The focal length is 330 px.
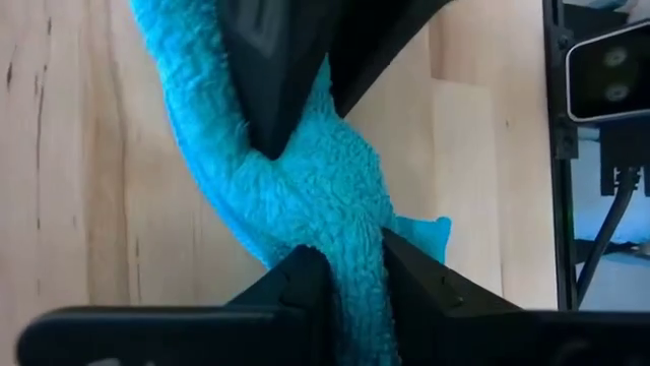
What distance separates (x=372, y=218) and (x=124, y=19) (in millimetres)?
88

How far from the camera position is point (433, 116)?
0.143m

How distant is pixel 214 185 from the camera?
91mm

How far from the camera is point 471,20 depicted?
0.156m

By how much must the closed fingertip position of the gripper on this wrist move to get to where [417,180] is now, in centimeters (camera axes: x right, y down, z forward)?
(2.8, -2.1, 3.0)

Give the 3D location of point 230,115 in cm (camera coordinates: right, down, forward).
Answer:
(-2.7, -1.9, 9.0)

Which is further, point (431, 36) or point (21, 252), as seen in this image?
point (431, 36)

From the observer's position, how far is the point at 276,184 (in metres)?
0.092

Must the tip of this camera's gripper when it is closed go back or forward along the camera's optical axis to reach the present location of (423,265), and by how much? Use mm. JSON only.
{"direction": "back", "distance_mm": 33}

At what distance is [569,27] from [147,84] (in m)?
0.212

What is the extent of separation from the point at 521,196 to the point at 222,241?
0.155 m

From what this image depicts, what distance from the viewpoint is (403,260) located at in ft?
0.258

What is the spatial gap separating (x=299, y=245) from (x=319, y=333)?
0.031 m

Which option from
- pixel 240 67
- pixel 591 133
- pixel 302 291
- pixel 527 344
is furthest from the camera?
pixel 591 133

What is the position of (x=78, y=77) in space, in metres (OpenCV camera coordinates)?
(-0.064, -0.028, 0.084)

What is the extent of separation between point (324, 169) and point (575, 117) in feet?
0.512

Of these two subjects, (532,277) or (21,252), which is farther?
(532,277)

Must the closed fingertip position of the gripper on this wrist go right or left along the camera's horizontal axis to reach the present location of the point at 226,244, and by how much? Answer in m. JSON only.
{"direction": "left", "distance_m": 0.041}

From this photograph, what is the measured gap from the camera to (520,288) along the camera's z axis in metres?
0.174

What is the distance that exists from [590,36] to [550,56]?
2.0 cm

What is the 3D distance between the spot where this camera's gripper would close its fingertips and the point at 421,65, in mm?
83

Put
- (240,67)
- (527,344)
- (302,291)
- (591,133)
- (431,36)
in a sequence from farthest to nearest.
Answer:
1. (591,133)
2. (431,36)
3. (240,67)
4. (302,291)
5. (527,344)

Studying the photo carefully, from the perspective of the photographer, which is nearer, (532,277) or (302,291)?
(302,291)

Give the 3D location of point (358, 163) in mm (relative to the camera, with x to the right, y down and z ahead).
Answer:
(9, -7, 99)

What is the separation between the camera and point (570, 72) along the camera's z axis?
0.172 m

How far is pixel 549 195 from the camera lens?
0.615ft

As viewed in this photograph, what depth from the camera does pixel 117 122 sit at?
0.088 metres
